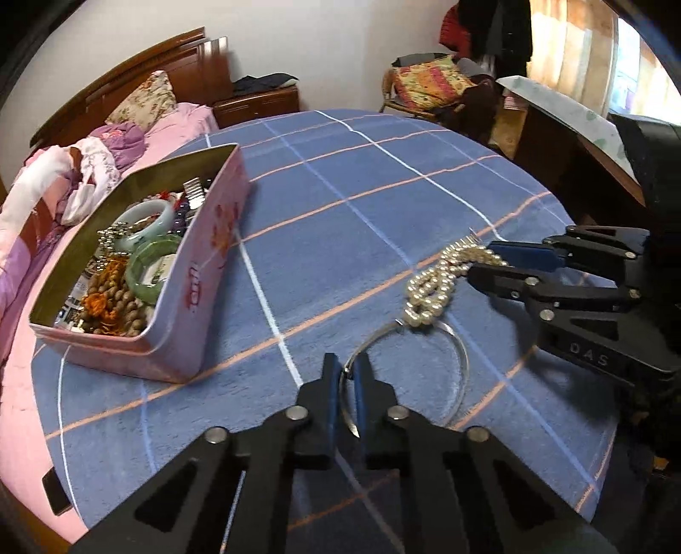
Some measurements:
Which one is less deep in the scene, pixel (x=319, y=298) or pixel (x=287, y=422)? pixel (x=287, y=422)
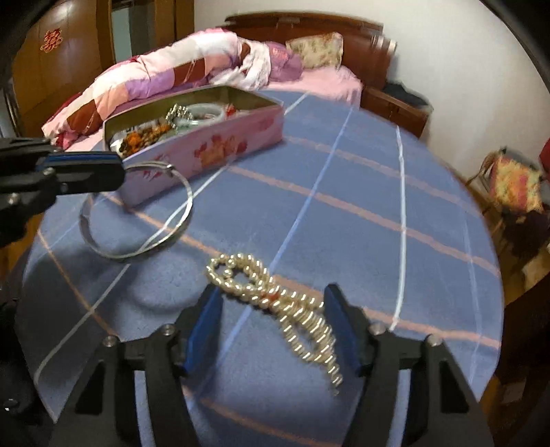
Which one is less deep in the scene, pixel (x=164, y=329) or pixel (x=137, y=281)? pixel (x=164, y=329)
